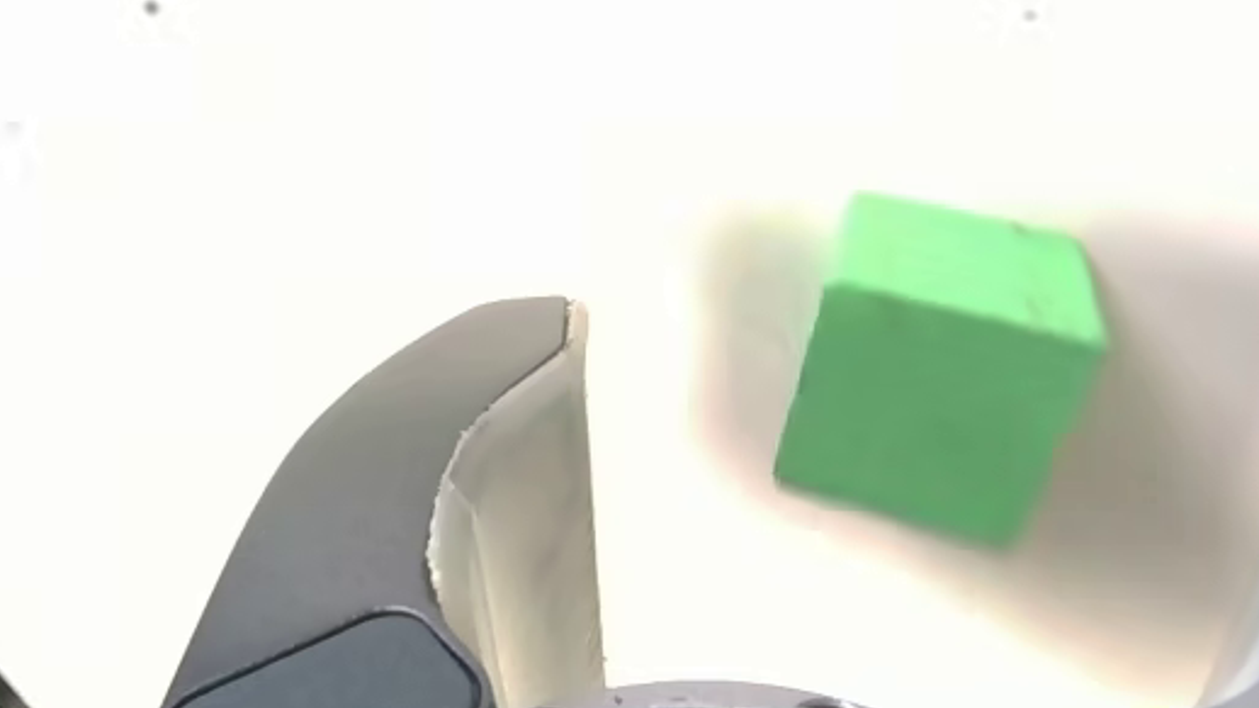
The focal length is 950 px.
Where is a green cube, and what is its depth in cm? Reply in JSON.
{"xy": [956, 351], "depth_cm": 14.0}
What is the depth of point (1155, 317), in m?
0.165
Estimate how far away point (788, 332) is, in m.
0.190
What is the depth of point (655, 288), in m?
0.195
